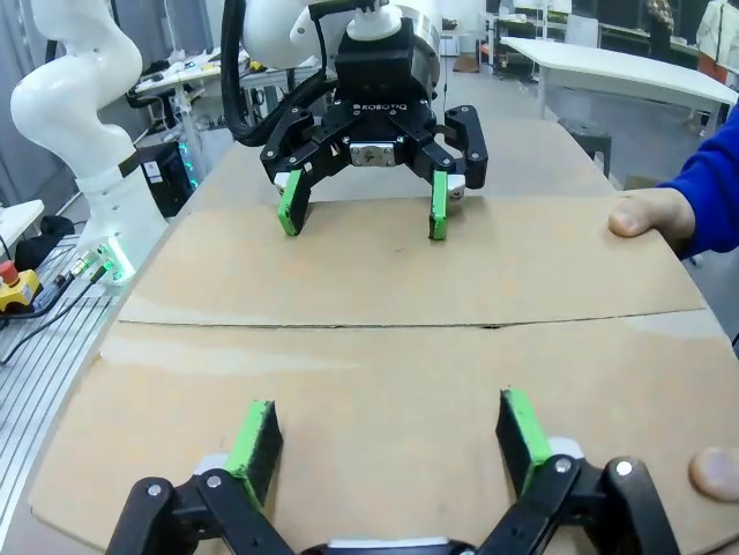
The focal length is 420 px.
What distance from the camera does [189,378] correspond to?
0.183 metres

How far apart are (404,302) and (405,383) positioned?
0.060m

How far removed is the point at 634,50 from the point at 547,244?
22.436 ft

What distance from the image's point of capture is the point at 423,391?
0.513ft

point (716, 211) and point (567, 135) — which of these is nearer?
point (716, 211)

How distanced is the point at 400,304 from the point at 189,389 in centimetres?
11.1

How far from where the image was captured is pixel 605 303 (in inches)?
7.26

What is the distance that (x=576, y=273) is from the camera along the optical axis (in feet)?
0.696

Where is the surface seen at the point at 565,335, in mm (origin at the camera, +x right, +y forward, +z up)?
(85, 169, -21)

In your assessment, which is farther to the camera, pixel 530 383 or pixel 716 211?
pixel 716 211

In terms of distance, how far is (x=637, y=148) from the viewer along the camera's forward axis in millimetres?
2806

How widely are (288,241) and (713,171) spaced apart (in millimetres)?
324

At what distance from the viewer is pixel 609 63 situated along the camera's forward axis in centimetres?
124.1

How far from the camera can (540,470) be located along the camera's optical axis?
0.096 meters

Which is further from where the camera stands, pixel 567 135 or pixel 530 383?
pixel 567 135

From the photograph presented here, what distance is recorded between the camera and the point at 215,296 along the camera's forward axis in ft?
0.748

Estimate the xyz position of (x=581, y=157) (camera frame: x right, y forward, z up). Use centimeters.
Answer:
(32.4, 56.6, 19.8)

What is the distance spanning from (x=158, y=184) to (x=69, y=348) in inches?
57.53

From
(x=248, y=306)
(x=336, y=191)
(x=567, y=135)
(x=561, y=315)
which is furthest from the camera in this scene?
(x=567, y=135)

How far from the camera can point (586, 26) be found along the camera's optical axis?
342.5 cm

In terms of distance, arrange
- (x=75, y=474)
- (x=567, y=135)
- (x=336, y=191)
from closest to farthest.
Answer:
(x=75, y=474), (x=336, y=191), (x=567, y=135)

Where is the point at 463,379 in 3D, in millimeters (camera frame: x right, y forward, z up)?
(36, 158, -36)

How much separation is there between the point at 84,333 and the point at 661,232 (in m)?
0.736
